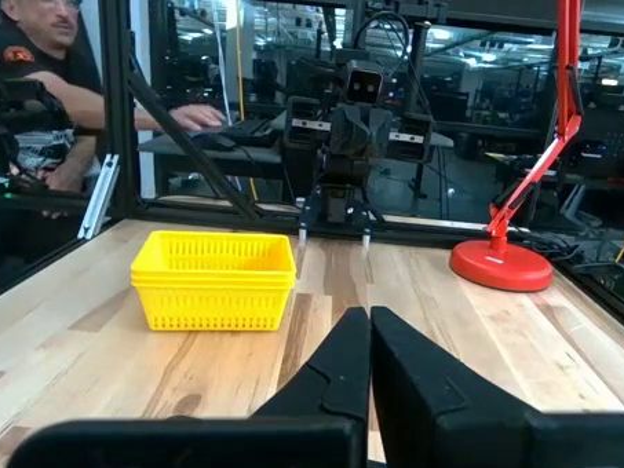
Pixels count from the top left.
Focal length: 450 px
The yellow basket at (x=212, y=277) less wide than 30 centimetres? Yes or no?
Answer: Yes
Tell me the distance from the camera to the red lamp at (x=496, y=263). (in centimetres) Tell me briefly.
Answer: 64.8 centimetres from the camera.
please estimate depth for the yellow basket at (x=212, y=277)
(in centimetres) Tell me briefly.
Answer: Looks like 41.6 centimetres.
